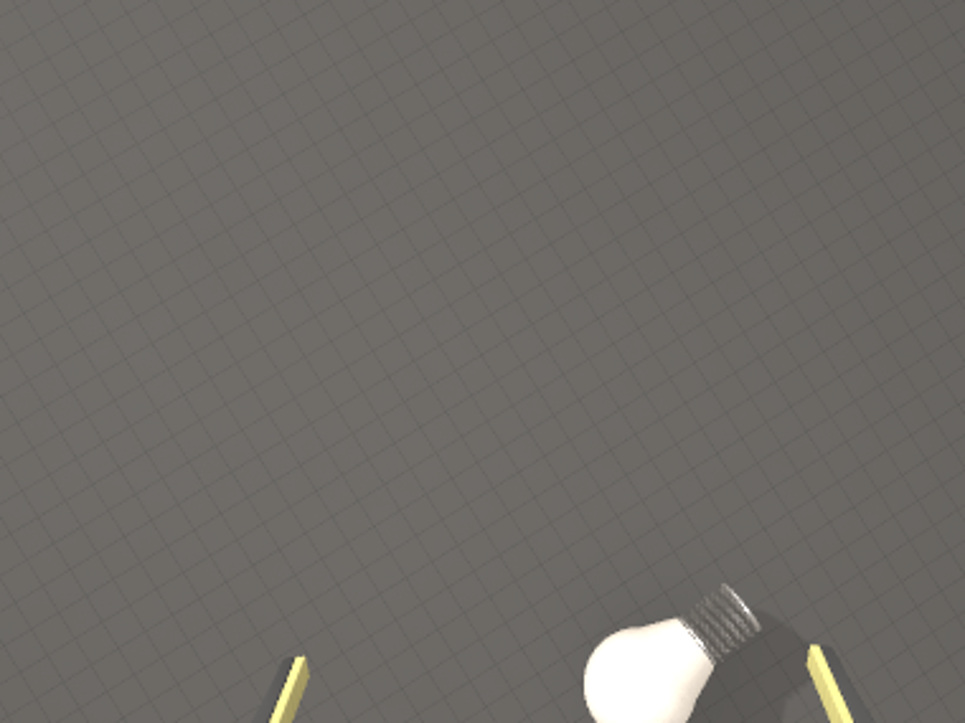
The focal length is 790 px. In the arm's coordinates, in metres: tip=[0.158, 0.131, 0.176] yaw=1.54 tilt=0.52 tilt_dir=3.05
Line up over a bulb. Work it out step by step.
Bulb: at (661, 668)
Spot straight below the gripper: (546, 593)
Offset right in the picture ≈ 0.030 m
Offset up in the picture ≈ -0.017 m
Picture right, in the arm's axes = (cos(yaw), sin(yaw)) = (cos(1.54), sin(1.54)) = (0.031, 1.000)
Picture up, in the arm's axes = (-sin(yaw), cos(yaw)) = (-1.000, 0.031)
Move = offset right × picture right + offset up × picture up = 0.030 × (0.031, 1.000) + (-0.017) × (-1.000, 0.031) = (0.018, 0.029) m
Goal = tip + move = (0.158, 0.131) + (0.018, 0.029) = (0.176, 0.160) m
Distance to move = √(0.018² + 0.029²) = 0.034 m
Lined up before the move (within 0.02 m)? 0.034 ≥ 0.02, so no
